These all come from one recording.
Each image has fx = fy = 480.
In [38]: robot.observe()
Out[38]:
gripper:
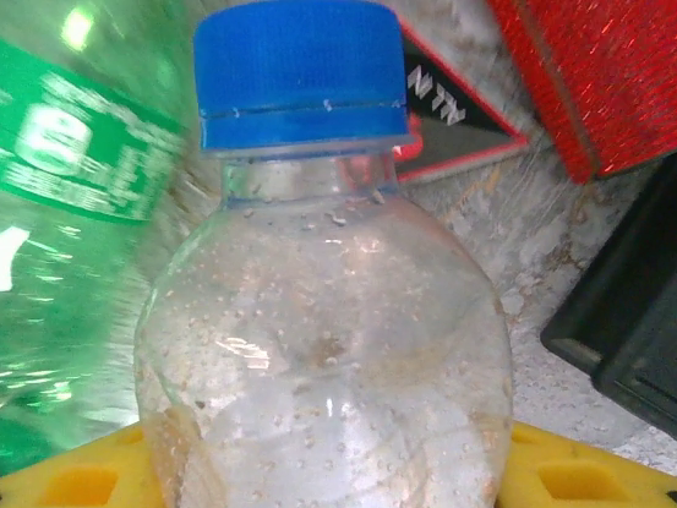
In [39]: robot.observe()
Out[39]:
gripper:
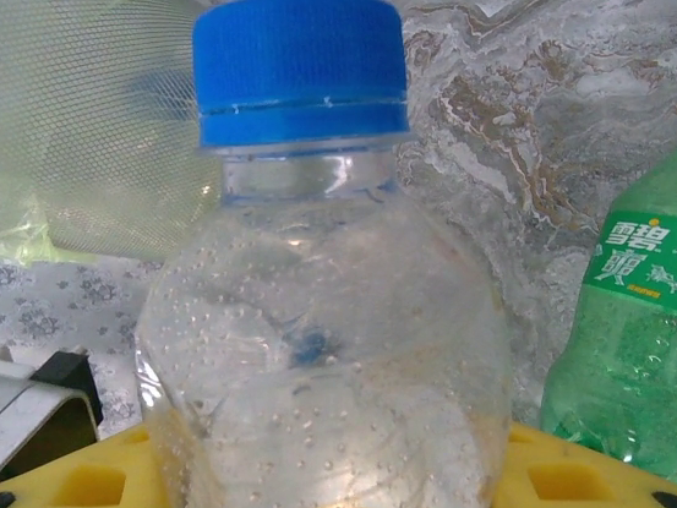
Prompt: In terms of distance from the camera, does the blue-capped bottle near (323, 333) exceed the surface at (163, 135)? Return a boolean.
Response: False

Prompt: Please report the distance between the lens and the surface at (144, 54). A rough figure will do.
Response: The distance from the camera to the surface at (144, 54) comes out to 12 inches.

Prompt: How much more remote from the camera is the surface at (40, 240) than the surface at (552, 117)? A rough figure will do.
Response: How much farther the surface at (40, 240) is than the surface at (552, 117) from the camera: 2 inches.

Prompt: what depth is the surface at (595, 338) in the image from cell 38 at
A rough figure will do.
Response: The depth of the surface at (595, 338) in the image from cell 38 is 5 inches.

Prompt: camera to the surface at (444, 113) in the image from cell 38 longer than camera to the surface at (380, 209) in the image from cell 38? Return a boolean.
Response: True

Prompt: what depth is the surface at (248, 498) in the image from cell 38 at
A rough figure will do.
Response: The distance from the camera to the surface at (248, 498) in the image from cell 38 comes out to 2 inches.

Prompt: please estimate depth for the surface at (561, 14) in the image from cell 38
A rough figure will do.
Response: The distance from the camera to the surface at (561, 14) in the image from cell 38 comes out to 5 inches.

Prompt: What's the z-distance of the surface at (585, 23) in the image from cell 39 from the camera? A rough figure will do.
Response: The photo places the surface at (585, 23) in the image from cell 39 at a depth of 11 inches.

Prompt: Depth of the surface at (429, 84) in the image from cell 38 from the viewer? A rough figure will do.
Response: The photo places the surface at (429, 84) in the image from cell 38 at a depth of 6 inches.

